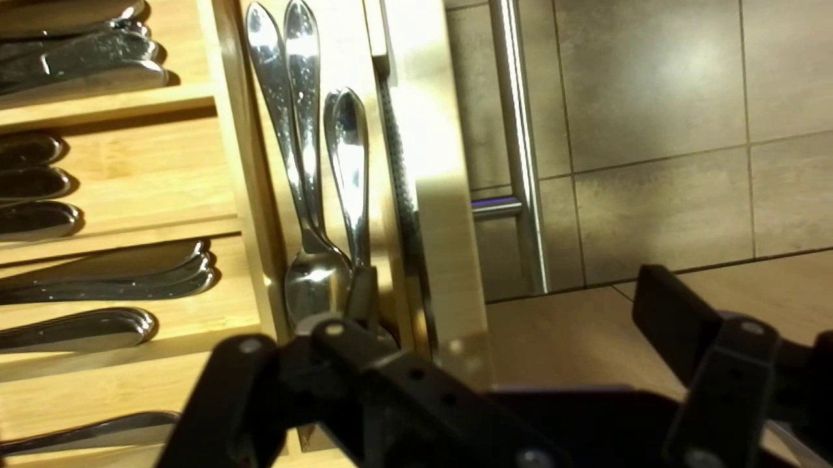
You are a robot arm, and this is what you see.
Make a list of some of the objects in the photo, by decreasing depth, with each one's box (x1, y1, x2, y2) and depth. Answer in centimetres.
1. silver knife: [0, 411, 179, 457], 25.6 cm
2. silver cutlery handle: [0, 307, 156, 354], 24.2 cm
3. wooden cutlery tray: [0, 0, 424, 468], 23.3 cm
4. silver knife: [0, 201, 81, 242], 23.3 cm
5. silver knife: [0, 166, 75, 204], 23.2 cm
6. silver cutlery handle: [324, 88, 370, 268], 22.8 cm
7. silver knife: [0, 133, 66, 170], 22.7 cm
8. silver spoon: [247, 2, 351, 328], 22.6 cm
9. silver cutlery handle: [247, 2, 314, 247], 22.4 cm
10. silver cutlery handle: [284, 0, 325, 233], 22.2 cm
11. silver knife: [0, 60, 169, 109], 22.0 cm
12. silver cutlery handle: [473, 0, 551, 296], 20.0 cm

